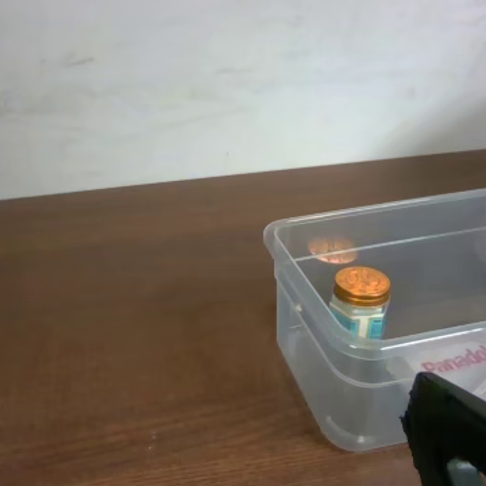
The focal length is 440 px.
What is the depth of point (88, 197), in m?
0.591
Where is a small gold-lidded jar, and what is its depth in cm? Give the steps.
Position in the image: (362, 284)
Opposite edges: (332, 296), (387, 306)
Apparent span = √((387 − 332)² + (306 − 296)²) = 56 px
Real span ≈ 3.8 cm
Distance from the camera = focal length × real span ÷ apparent span = 440 × 3.8 ÷ 56 = 29.9 cm
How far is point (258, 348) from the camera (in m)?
0.339
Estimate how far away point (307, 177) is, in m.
0.614
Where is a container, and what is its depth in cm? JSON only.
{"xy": [448, 243], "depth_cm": 35.4}
